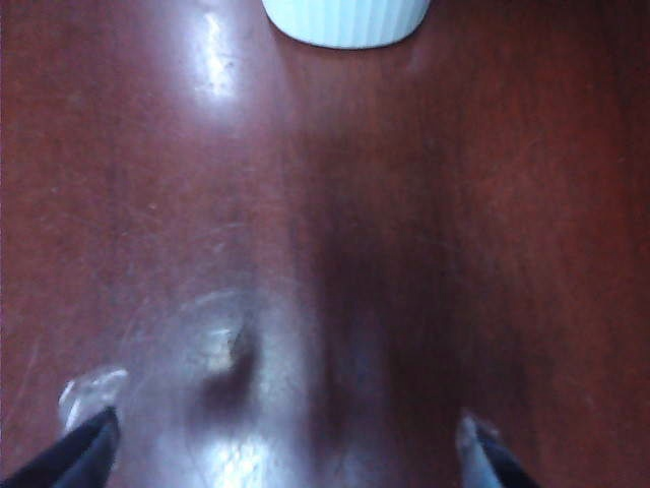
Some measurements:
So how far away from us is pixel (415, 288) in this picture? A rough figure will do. It's 22 cm away.
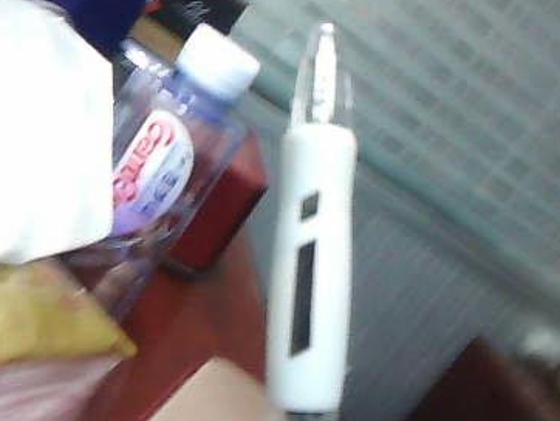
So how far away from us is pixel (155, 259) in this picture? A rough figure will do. It's 33 cm away.
